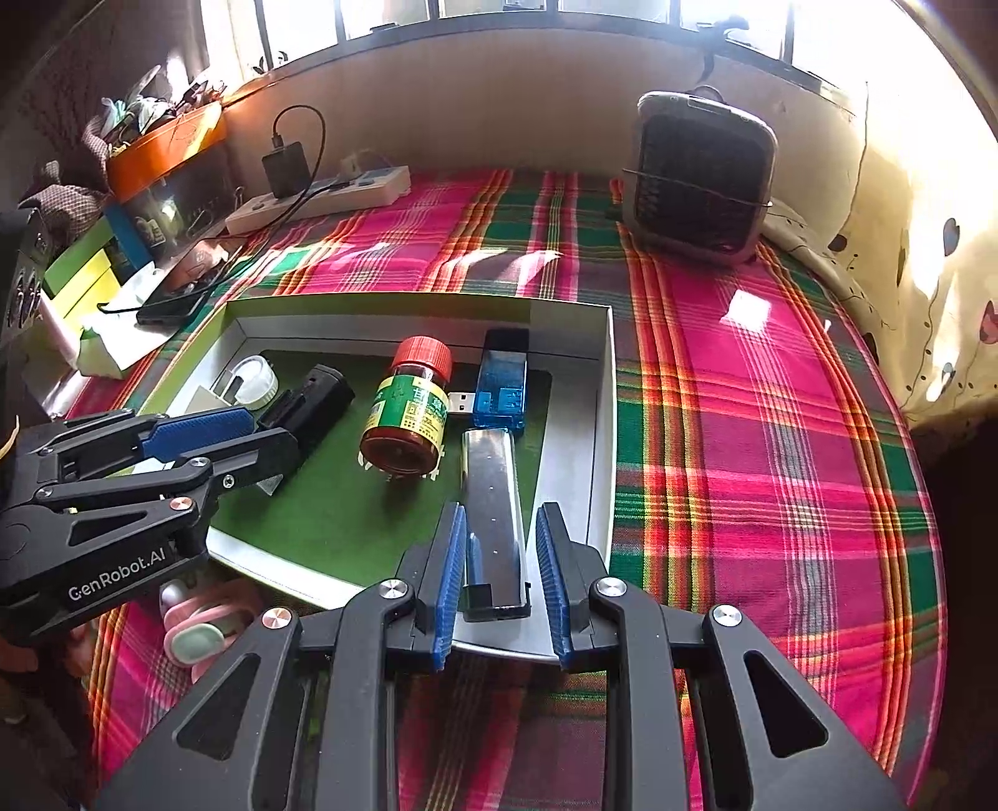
**Question:** check: width of the red-capped brown bottle < 0.056 m? Return a boolean.
**Answer:** True

**Question:** Before I go further, how long is the red-capped brown bottle?
**Answer:** Based on the photo, the length of the red-capped brown bottle is estimated at 0.063 m.

**Question:** How much is the distance from the long dark bar at column 492, row 499 to the small grey heater at column 698, row 174?
**Answer:** The distance of the long dark bar from the small grey heater is about 0.264 m.

